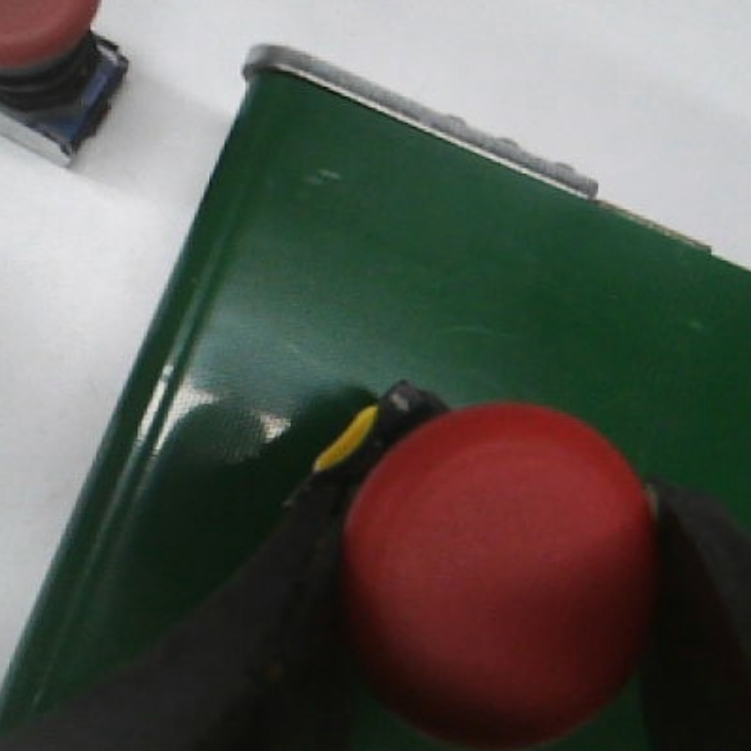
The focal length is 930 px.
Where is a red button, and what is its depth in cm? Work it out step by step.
Location: (499, 584)
Endpoints: (500, 404), (500, 750)
Size in pixels = 750 - 404 = 346 px
Actual size: about 3.9 cm
Distance = focal length * actual size / size in pixels = 930 * 3.9 / 346 = 10.5 cm
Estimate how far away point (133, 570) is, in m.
0.177
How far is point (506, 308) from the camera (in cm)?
20.5
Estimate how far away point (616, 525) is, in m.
0.109
